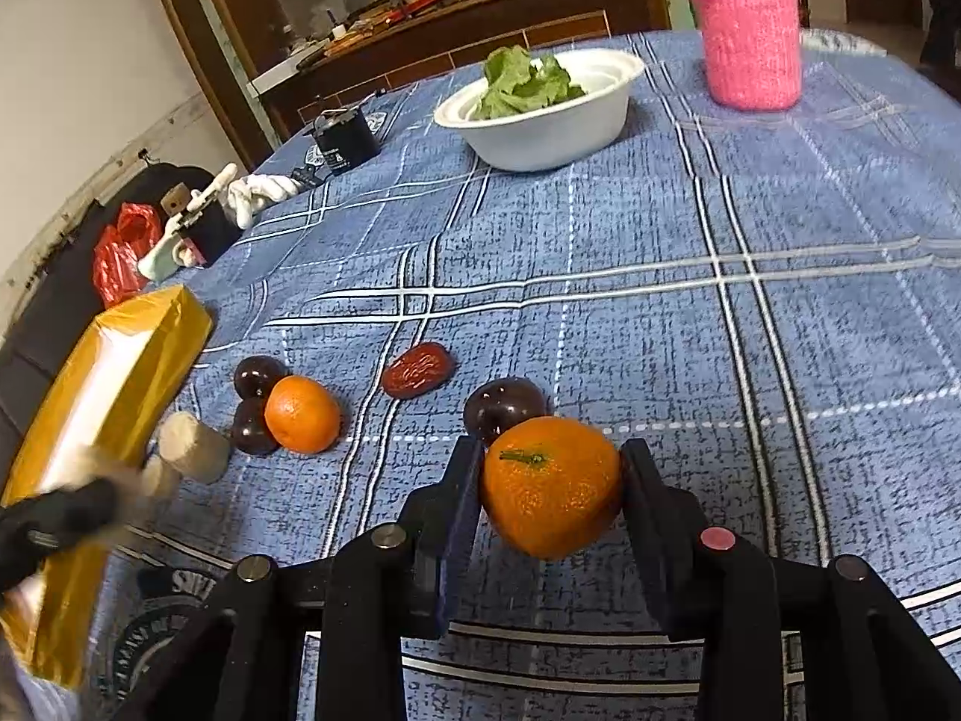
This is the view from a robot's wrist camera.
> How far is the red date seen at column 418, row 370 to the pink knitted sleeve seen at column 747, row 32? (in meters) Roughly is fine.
roughly 0.30 meters
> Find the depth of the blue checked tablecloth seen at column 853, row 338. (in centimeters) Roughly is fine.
I'd say 15 centimeters.
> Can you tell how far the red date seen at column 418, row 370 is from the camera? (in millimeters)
180 millimeters or so.
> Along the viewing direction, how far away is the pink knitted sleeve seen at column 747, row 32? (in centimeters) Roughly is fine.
Approximately 24 centimeters.
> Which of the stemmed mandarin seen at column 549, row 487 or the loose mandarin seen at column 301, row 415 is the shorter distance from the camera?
The stemmed mandarin, I think.
